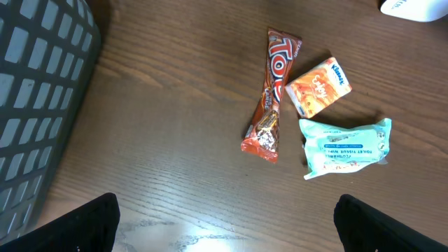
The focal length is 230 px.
The side-to-side move that centers the gripper on the red snack bar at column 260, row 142 is 4.6 centimetres right.
The approach depth from the fingertips to the orange packet at column 315, row 90 is about 21.7 centimetres.
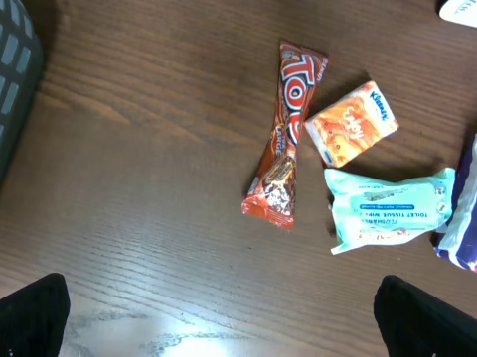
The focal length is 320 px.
The side-to-side move that centers the gripper on the red snack bar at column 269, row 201 is 4.6 centimetres right.
The approach depth from the fingertips to the orange packet at column 347, row 128 is about 21.8 centimetres.
